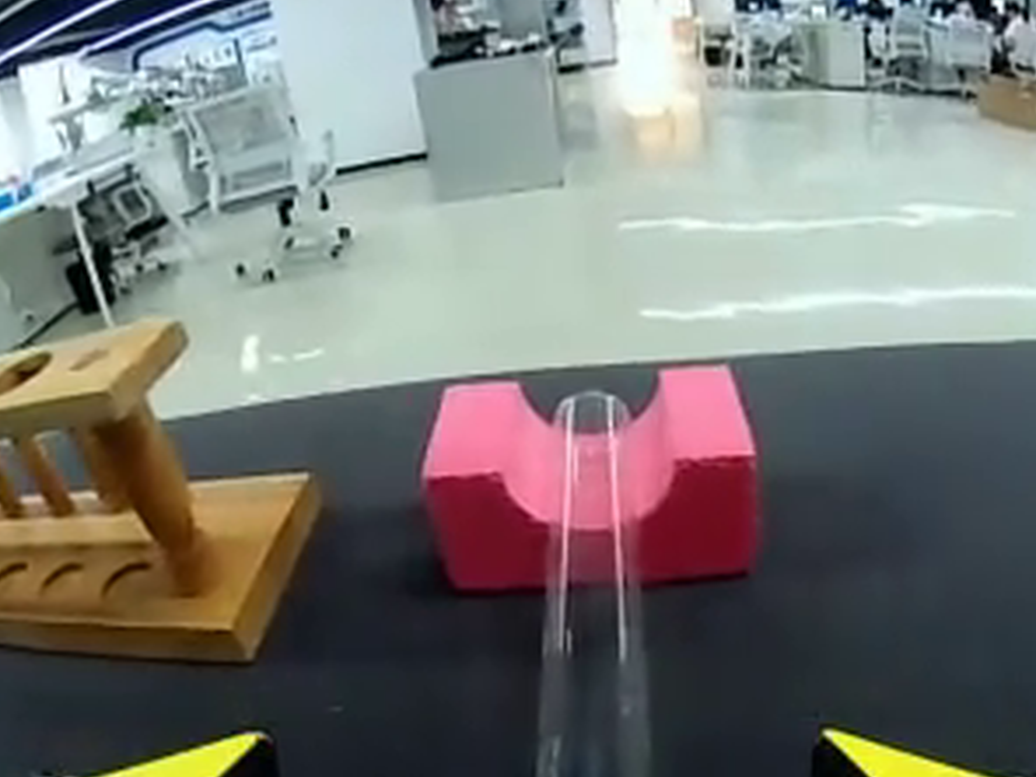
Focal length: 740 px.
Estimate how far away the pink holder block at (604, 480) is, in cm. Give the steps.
Physical span ≈ 8.0 cm
Opposite edges: (421, 496), (756, 468)
Apparent span = √((756 − 421)² + (496 − 468)²) = 336 px
Depth = focal length × physical span / apparent span = 740 × 8.0 / 336 = 17.6 cm
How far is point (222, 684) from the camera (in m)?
0.17
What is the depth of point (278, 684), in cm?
17.3
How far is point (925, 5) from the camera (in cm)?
503.5
